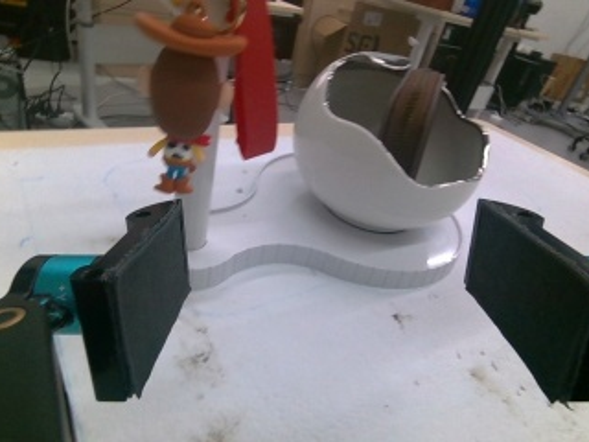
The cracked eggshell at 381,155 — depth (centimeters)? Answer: ~22.6 cm
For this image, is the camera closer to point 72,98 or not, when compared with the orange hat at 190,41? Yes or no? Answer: no
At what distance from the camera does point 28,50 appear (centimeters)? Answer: ~209.3 cm
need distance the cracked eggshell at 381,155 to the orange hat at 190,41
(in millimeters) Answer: ~125 mm
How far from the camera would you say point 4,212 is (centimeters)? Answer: ~23.4 cm
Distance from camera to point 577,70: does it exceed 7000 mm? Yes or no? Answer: no
